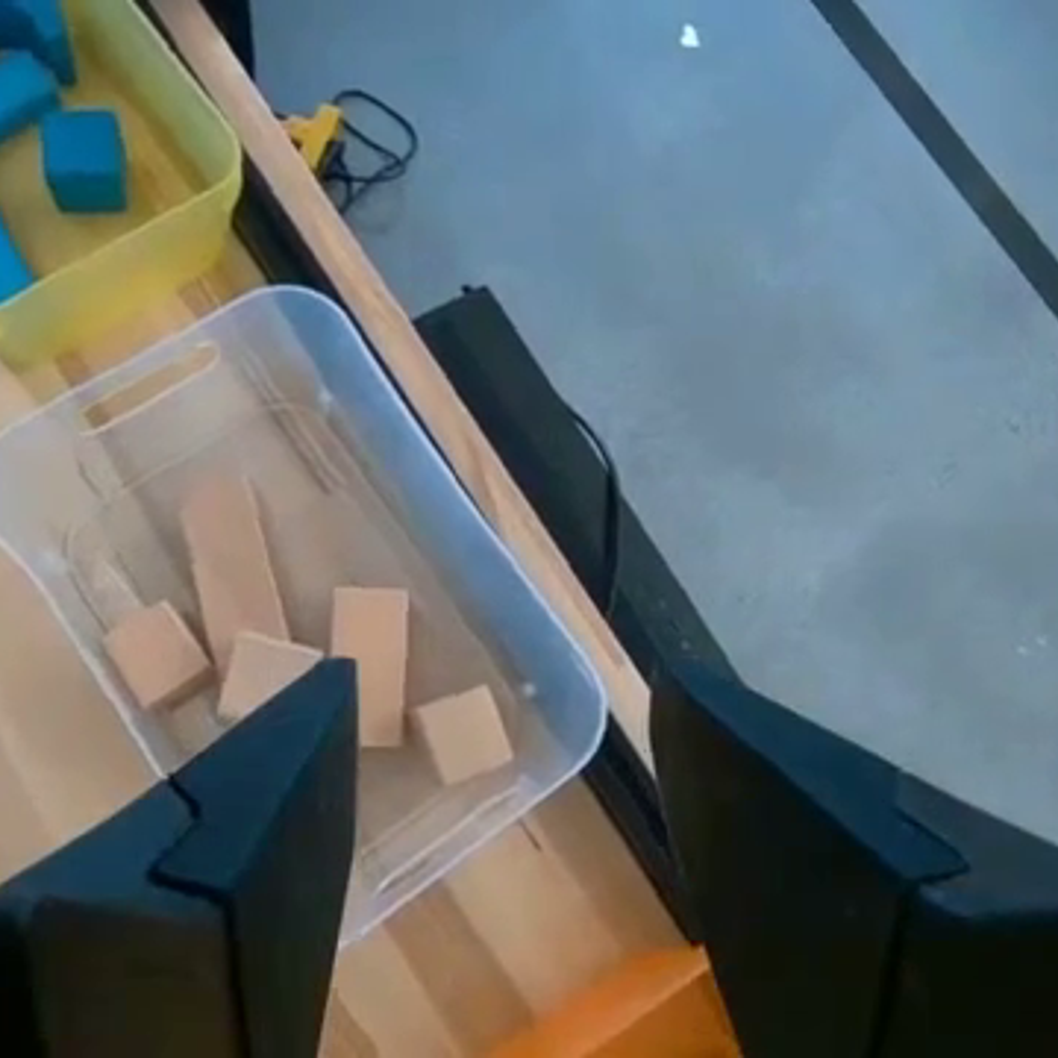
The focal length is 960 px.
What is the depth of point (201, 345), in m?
0.40
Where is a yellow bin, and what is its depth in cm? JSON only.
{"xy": [110, 263], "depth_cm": 36.5}
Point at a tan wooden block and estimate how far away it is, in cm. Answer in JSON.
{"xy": [365, 606], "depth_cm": 37.7}
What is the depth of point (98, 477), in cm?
39.2
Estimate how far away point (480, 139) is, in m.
1.47
